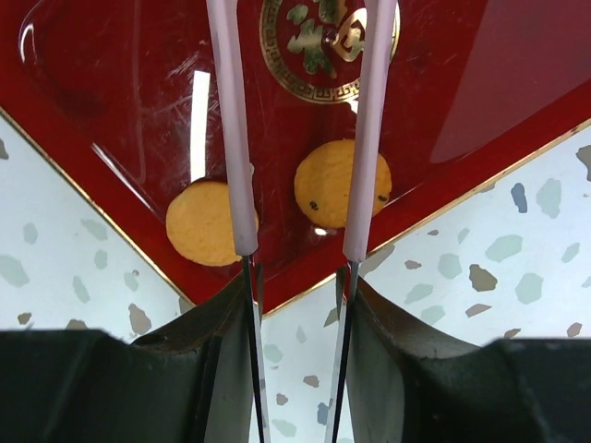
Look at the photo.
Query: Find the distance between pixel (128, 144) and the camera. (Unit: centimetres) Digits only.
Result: 16.1
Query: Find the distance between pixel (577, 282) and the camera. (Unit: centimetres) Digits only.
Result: 19.2
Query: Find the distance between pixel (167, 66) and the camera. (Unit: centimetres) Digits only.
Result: 14.8
